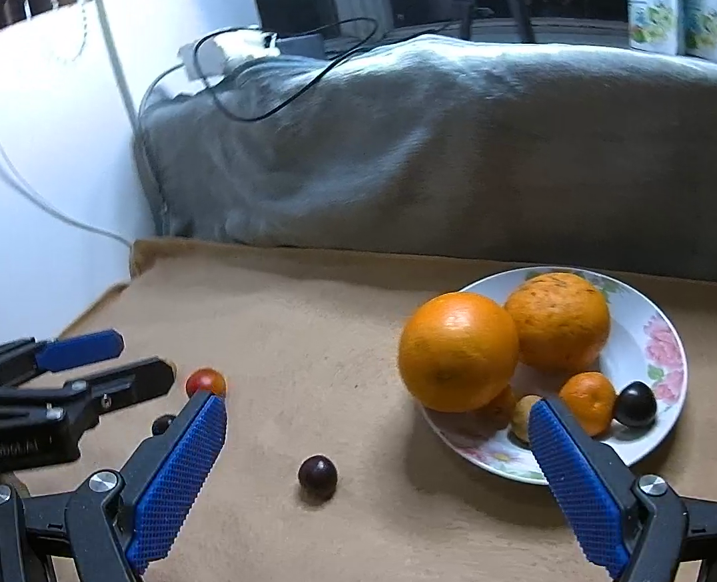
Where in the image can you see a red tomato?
[206,382]

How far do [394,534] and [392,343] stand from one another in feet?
0.488

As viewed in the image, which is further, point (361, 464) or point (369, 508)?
point (361, 464)

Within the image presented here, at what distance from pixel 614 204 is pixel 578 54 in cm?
11.2

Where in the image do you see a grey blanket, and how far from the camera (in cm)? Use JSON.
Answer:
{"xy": [505, 146], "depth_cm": 26.6}

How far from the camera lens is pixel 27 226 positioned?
0.357m

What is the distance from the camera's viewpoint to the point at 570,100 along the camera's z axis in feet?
0.752

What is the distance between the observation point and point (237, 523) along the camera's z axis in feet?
0.696

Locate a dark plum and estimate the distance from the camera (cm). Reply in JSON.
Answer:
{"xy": [636, 403], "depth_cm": 17.3}

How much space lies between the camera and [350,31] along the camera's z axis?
36.41 inches

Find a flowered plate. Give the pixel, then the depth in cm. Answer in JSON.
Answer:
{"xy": [642, 325], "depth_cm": 23.0}

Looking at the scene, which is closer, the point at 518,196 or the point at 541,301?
the point at 541,301

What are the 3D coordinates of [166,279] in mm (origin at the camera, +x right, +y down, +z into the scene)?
(-239, -14, 474)

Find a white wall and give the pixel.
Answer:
(12, 142)

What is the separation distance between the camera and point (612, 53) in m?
0.207

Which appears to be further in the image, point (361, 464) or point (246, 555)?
point (361, 464)

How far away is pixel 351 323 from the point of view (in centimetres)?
33.8

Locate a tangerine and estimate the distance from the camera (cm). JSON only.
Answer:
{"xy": [588, 393], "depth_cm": 19.4}

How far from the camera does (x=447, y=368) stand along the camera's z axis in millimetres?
186

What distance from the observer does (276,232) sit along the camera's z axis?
0.411 m

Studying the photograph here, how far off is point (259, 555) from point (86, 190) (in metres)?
0.457

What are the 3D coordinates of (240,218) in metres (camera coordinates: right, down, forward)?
(-0.132, -0.081, 0.445)

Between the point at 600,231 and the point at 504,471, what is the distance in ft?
0.659
